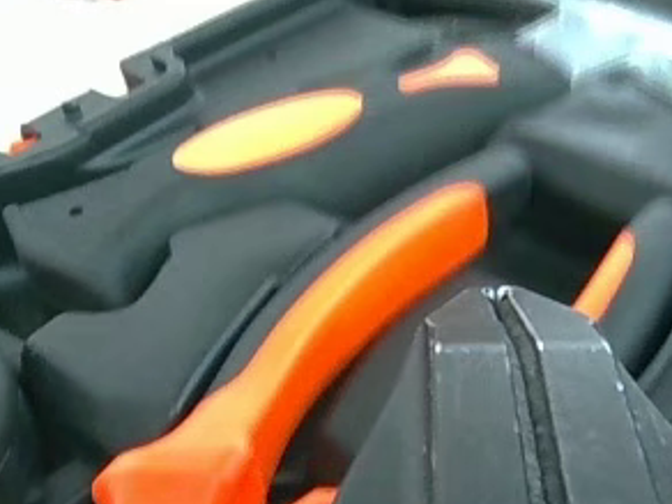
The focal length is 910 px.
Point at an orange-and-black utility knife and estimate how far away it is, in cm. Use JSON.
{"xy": [344, 143], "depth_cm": 17.9}
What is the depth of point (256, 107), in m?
0.195
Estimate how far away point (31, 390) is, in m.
0.145
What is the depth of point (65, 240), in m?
0.166
